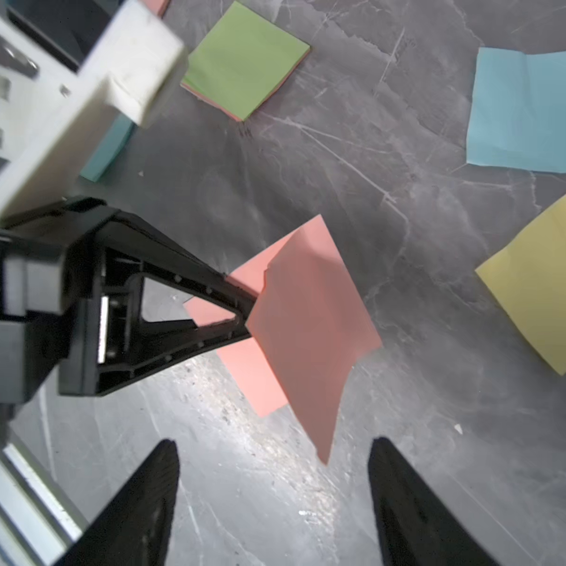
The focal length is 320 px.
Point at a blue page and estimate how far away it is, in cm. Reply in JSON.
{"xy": [537, 105], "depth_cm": 20.5}
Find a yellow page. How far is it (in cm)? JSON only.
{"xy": [562, 284], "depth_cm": 19.3}
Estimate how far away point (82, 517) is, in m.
0.247
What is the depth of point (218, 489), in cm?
22.8
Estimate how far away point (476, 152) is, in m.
0.210
